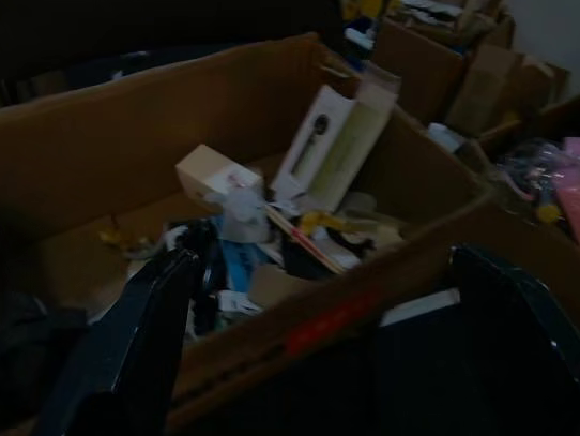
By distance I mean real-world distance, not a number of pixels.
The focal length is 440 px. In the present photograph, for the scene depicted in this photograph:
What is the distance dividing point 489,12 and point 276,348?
1068 millimetres

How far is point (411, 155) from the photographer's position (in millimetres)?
445

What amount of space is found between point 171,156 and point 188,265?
457mm

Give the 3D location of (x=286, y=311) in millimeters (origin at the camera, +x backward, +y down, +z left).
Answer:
(-313, 66, 2)

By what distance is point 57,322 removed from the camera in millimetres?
349

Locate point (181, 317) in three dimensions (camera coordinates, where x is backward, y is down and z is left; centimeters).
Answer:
(-10.0, 2.2, 2.5)

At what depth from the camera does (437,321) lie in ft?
2.968

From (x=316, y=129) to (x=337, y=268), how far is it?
0.537 feet

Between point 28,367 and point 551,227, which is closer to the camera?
point 28,367

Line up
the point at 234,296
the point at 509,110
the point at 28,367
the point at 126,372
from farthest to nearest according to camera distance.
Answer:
the point at 509,110, the point at 234,296, the point at 28,367, the point at 126,372

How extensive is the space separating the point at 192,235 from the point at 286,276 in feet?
0.358

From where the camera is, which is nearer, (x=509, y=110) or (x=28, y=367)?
(x=28, y=367)

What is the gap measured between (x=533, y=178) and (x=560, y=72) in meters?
0.520

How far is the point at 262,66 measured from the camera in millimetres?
522

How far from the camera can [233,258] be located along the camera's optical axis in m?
0.450

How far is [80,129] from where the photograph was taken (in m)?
0.456

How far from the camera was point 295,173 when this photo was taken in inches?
20.26

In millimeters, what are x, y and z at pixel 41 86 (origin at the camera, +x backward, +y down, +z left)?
(-493, -149, 282)

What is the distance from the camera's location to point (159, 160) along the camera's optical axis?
533 millimetres

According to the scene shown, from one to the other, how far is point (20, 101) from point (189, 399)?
0.380m

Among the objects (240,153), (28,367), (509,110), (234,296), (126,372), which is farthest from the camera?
(509,110)

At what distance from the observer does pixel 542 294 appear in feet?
0.266

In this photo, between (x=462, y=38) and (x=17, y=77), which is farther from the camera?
(x=462, y=38)
